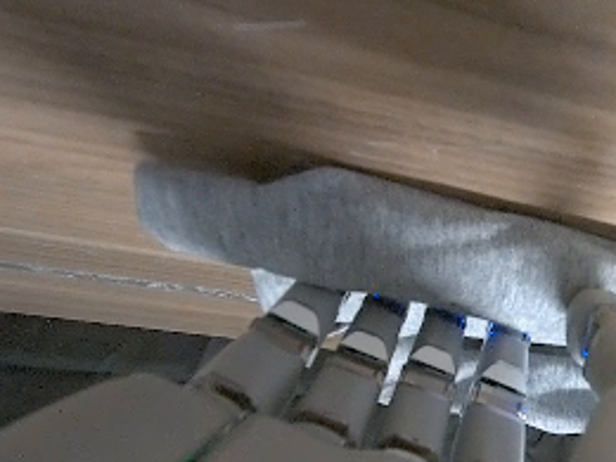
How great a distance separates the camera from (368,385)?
0.358ft

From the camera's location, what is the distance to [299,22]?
4.11 inches

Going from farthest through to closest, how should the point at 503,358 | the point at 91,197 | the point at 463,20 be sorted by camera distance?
the point at 91,197 > the point at 503,358 > the point at 463,20

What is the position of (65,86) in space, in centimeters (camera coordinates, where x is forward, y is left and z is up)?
(14.5, 5.2, 2.8)

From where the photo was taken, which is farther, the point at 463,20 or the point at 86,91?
the point at 86,91

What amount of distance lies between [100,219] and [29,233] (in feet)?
0.187

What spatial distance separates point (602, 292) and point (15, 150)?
17.3 centimetres

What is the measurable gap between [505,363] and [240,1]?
0.286ft

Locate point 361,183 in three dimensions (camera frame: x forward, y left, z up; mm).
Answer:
(126, -13, 10)

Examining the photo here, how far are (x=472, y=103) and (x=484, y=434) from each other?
0.214 feet

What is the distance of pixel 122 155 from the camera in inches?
6.98

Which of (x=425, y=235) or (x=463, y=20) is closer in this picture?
(x=463, y=20)

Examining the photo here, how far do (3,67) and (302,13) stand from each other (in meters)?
0.076

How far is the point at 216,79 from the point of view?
5.04 inches

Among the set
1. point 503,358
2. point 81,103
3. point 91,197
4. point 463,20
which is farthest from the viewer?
point 91,197

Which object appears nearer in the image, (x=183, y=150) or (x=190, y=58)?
(x=190, y=58)

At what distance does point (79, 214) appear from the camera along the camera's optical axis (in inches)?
9.43

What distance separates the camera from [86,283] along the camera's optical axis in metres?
0.383

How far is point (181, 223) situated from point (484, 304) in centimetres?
7.8

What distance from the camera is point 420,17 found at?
94 millimetres

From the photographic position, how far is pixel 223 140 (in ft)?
0.480

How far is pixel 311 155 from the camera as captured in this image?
0.135 meters

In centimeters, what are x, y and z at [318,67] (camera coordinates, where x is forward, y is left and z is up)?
(11.5, -0.4, 3.0)
